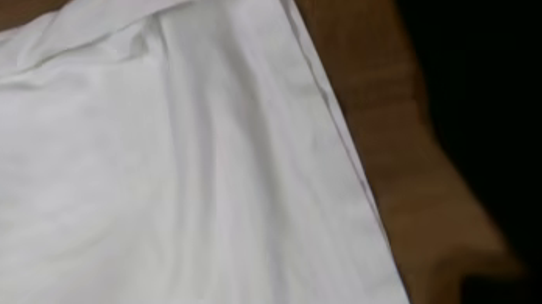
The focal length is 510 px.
At what distance from the camera does the spot at pixel <460, 253> appear?
30.0cm
Depth of the spot at pixel <335, 209> from the viewer?
30.7cm
Find the distance between the spot at pixel <460, 253> and the spot at pixel <315, 162>.
9.7cm
What's the z-distance of the spot at pixel <315, 162> from the camera?
30.9cm
What's the camera depth reading for the spot at pixel <112, 111>?
32.1cm
What's the range from the camera to the spot at pixel <153, 127>?
31.9cm
In the actual world, the spot at pixel <335, 209> is how far from the spot at pixel <287, 167>?
3.8cm
If I'm looking through this camera, how far away is the spot at pixel <313, 117>?
31.0cm
